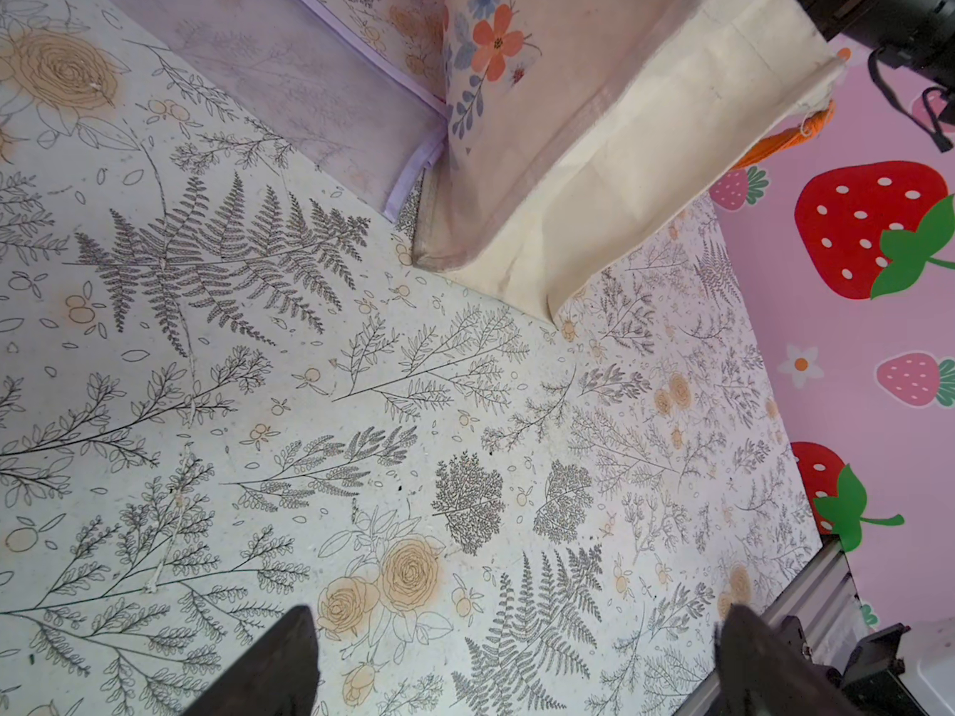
Find: distance between gripper tips and the purple pouch located at <272, 49>. I need it in millimeters.
380 mm.
